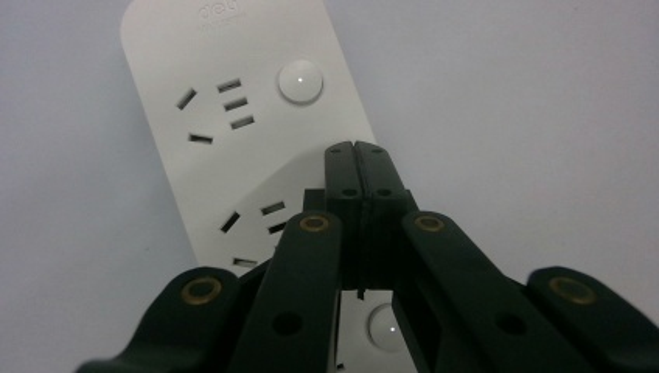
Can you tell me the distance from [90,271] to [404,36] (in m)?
0.165

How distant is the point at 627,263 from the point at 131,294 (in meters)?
0.209

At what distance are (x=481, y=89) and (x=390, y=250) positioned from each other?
9.9 cm

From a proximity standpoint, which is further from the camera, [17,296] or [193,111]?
[17,296]

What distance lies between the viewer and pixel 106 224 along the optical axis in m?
0.138

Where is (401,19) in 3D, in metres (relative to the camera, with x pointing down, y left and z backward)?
(-0.073, -0.031, -0.147)

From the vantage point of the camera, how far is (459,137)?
0.475ft

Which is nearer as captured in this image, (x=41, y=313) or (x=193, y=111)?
(x=193, y=111)

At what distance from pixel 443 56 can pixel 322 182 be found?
8.4cm

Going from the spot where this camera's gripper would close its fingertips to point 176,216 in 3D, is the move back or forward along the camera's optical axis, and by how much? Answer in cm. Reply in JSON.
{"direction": "forward", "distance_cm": 3.1}

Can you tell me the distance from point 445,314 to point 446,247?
15mm

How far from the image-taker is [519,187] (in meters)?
0.144

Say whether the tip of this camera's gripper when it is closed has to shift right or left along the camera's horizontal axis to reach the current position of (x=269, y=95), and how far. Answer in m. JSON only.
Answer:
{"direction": "left", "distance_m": 0.025}

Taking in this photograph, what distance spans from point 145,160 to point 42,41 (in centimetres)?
6.7

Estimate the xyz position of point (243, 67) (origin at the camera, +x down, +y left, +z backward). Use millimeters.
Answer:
(-39, 29, -111)

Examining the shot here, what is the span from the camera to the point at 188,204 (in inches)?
4.29

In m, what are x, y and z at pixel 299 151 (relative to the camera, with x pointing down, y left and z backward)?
(-0.012, 0.010, -0.111)

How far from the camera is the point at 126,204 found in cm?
13.9

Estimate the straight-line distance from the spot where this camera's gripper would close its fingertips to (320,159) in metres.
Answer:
0.009

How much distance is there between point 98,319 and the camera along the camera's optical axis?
0.136m

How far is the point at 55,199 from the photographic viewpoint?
5.43 inches

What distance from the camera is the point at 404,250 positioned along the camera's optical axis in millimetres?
75

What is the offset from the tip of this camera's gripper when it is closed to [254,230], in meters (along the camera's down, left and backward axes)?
(0.019, 0.029, -0.002)

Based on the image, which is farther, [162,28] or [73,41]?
[73,41]

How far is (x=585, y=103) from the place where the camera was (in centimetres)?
14.7
